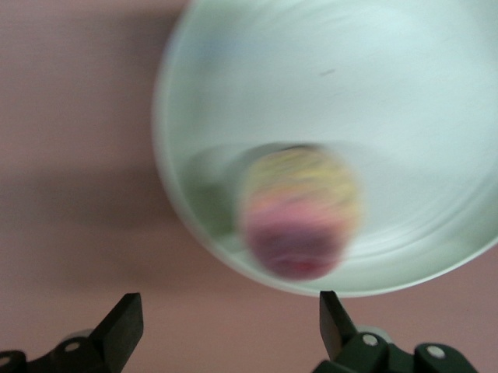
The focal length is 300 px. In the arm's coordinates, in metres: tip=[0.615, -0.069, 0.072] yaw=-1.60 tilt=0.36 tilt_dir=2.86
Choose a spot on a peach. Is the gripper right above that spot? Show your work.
Peach: at (299, 214)
Where the gripper would land: (243, 232)
Offset right in the picture ≈ 0.036 m
Offset up in the picture ≈ 0.041 m
Picture right, in the arm's axes = (cos(yaw), sin(yaw)) = (cos(-1.60), sin(-1.60)) = (-0.029, -1.000)
Picture up, in the arm's axes = (-sin(yaw), cos(yaw)) = (1.000, -0.029)
Move = offset right * picture right + offset up * picture up = 0.036 * (-0.029, -1.000) + 0.041 * (1.000, -0.029) = (0.040, -0.037) m
Target = tip + move = (0.615, -0.069) + (0.040, -0.037) = (0.655, -0.106) m
Distance to move = sqrt(0.040^2 + (-0.037)^2) = 0.054 m
Lined up (within 0.02 m)? 0.054 >= 0.02, so no
